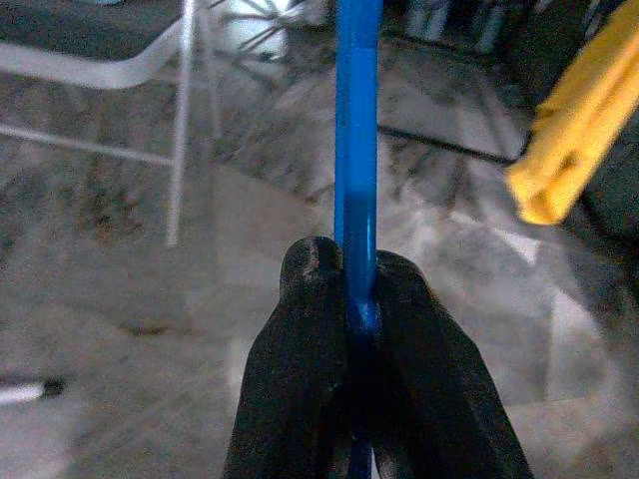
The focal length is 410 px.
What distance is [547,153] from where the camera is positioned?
663 millimetres

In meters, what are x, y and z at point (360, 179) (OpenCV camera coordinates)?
(0.007, -0.011, 0.076)

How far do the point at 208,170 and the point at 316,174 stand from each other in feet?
0.881

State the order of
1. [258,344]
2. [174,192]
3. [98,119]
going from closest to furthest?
[258,344] → [174,192] → [98,119]

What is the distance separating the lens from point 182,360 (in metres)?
0.694

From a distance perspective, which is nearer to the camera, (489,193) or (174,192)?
(174,192)

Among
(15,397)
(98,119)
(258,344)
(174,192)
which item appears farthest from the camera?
(98,119)

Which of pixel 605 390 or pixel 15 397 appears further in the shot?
pixel 605 390

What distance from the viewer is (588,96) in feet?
2.038

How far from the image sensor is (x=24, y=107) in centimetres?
99.2

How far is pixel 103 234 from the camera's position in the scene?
82.4 centimetres

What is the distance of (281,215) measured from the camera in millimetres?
934

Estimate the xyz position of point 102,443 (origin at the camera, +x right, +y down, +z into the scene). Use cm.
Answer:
(-32.6, 30.3, 59.5)

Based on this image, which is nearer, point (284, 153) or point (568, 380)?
point (568, 380)

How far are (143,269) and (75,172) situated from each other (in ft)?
1.023

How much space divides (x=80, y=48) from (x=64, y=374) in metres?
0.498

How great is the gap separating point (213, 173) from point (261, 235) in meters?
0.216

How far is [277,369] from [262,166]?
997 mm

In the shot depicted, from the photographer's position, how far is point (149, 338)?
707 mm

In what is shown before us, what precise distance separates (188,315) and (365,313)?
73.8 centimetres

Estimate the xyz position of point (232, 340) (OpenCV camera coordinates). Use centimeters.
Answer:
(-16.5, 18.6, 73.7)

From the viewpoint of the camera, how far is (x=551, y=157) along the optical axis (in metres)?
0.662

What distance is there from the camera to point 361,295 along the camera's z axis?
0.073 metres
